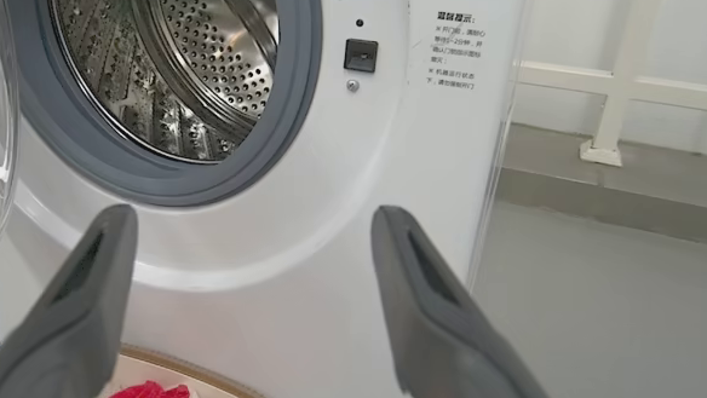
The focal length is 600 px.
Query: How far is pixel (143, 192) from me, looking through this camera? I need it in feet. Digits only.
Result: 1.8
Query: How far are pixel (143, 192) and pixel (592, 235) from each other? I need it in feet. Digits only.
Result: 3.1
Query: How far away does pixel (516, 214) sit from the point where this was shot? I need it in feet. Digits only.
Result: 4.2
Query: Camera distance of pixel (369, 148)? I need it in feet. Digits only.
Result: 1.5
Query: Distance, pixel (650, 183) to pixel (657, 249)? I need it in feet. Digits only.
Result: 0.5
Query: Tell me how far into the scene pixel (657, 249) sits, measured from the camera. I need it in feet. Digits only.
Result: 4.0
